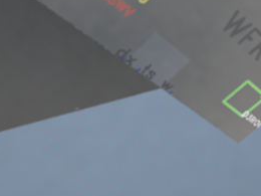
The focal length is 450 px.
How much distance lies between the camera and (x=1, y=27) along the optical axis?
0.268 m

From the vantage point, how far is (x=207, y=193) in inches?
53.83

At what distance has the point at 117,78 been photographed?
299 mm

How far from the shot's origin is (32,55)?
0.925ft
